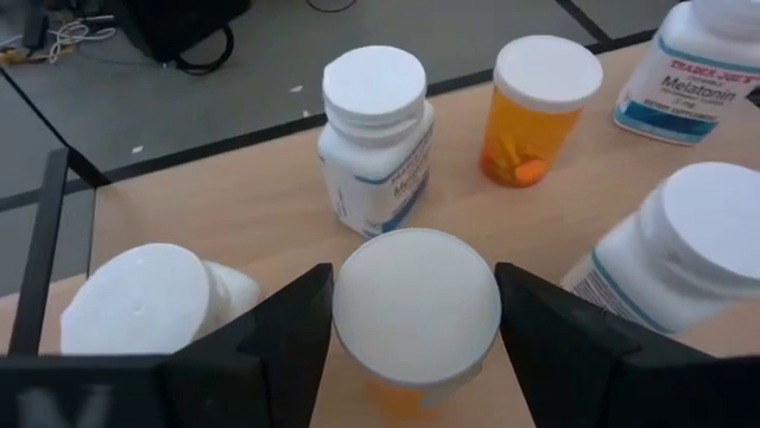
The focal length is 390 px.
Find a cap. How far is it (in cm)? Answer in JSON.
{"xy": [373, 79], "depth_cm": 14.5}
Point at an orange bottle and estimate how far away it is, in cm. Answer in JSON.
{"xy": [548, 71], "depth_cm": 16.3}
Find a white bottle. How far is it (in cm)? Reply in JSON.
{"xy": [378, 130], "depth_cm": 14.2}
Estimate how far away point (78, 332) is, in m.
0.101
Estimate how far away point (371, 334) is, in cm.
9.7
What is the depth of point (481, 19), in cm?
197.2
